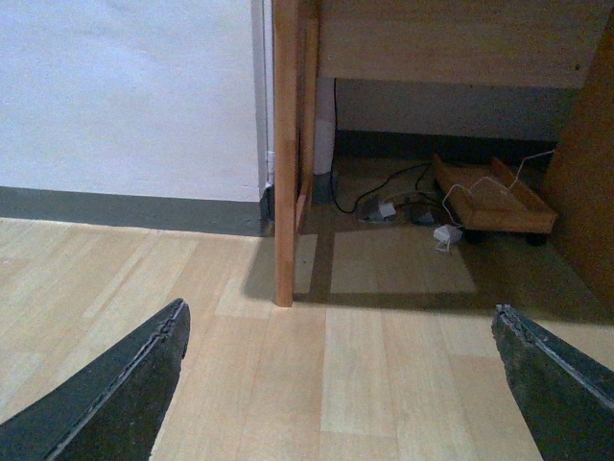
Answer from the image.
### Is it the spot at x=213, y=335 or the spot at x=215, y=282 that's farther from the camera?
the spot at x=215, y=282

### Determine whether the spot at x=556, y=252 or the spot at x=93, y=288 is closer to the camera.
the spot at x=93, y=288

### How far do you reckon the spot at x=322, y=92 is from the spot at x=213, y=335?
73.0 centimetres

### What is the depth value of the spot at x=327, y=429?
59.8 centimetres

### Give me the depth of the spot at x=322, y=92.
109.4 centimetres

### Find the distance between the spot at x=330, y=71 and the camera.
99.2 centimetres

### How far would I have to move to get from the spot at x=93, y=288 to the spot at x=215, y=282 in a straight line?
28.1 centimetres

